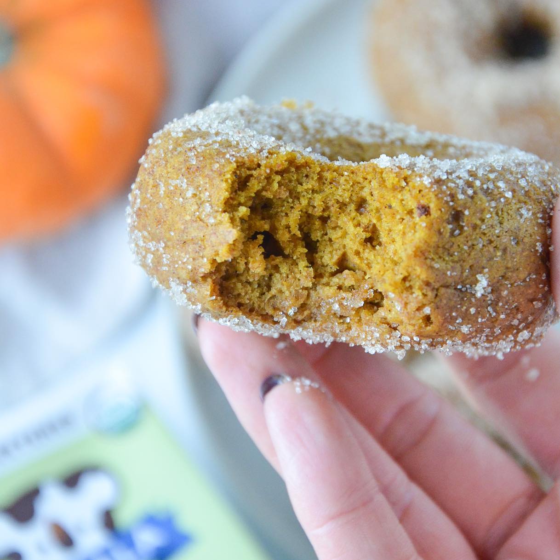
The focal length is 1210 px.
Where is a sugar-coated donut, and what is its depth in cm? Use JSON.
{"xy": [346, 230], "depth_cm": 20.7}
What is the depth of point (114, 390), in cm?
30.7
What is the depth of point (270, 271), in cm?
20.7
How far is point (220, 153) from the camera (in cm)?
20.3
